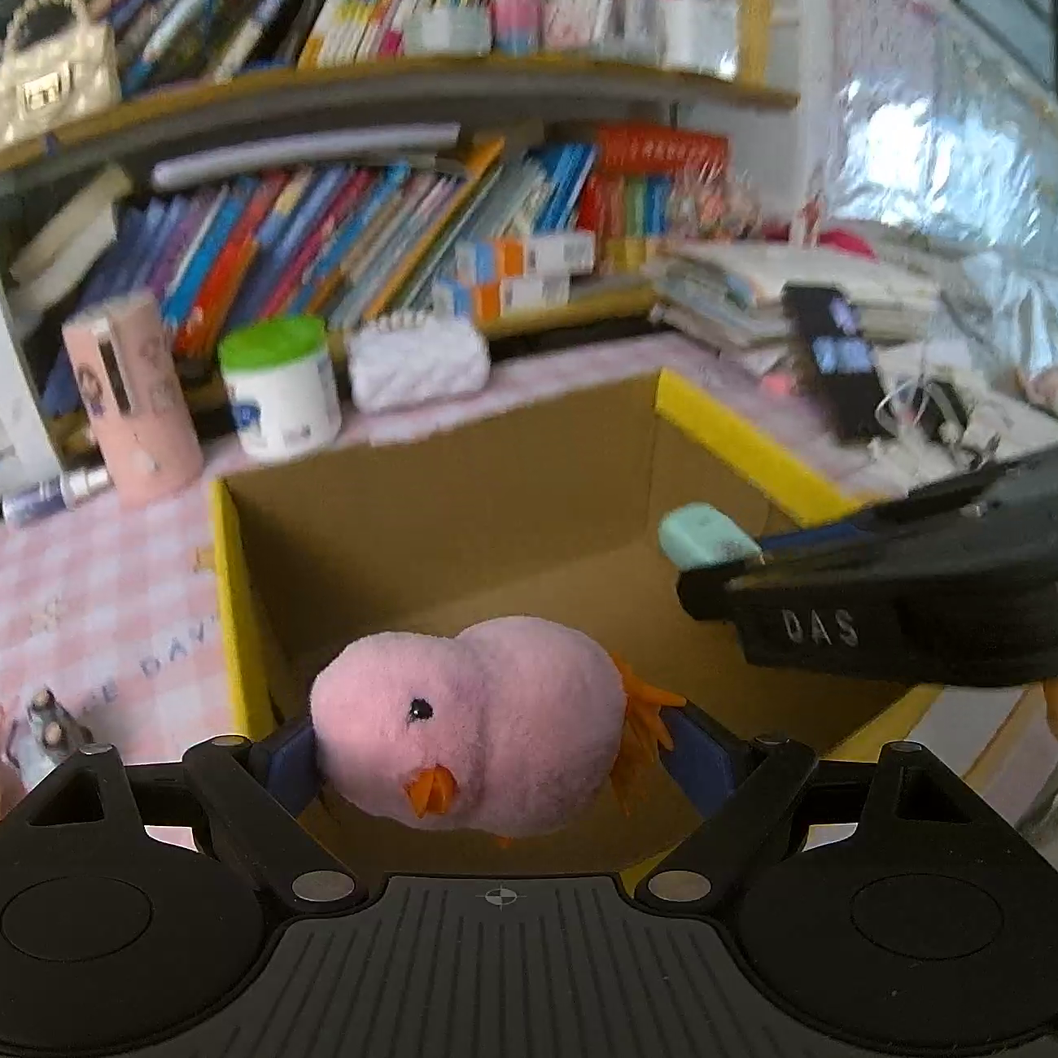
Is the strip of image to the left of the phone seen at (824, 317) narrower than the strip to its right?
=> no
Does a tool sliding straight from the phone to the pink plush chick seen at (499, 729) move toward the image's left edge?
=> yes
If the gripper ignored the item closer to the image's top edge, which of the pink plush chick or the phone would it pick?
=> the pink plush chick
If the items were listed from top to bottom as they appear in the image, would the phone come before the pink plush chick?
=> yes
